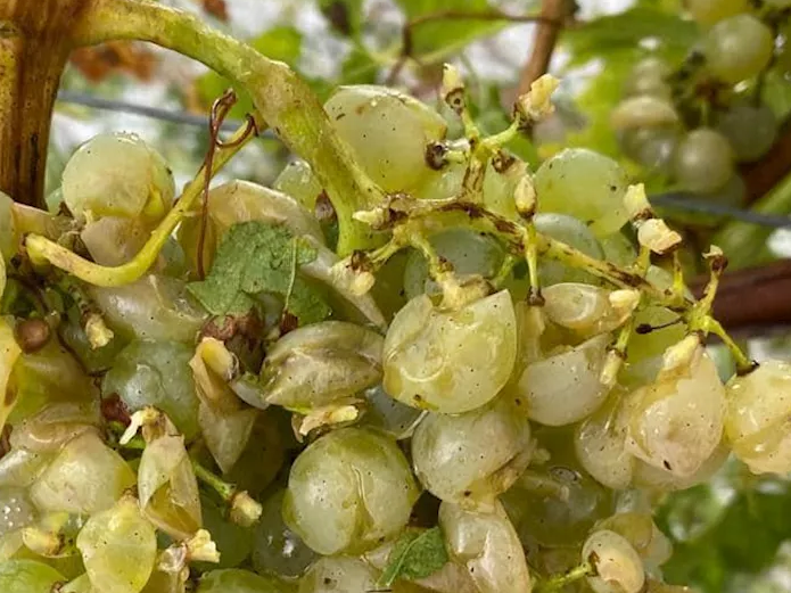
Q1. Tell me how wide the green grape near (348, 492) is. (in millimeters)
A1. ~15 millimetres

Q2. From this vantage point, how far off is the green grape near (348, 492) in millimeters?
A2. ~226 millimetres

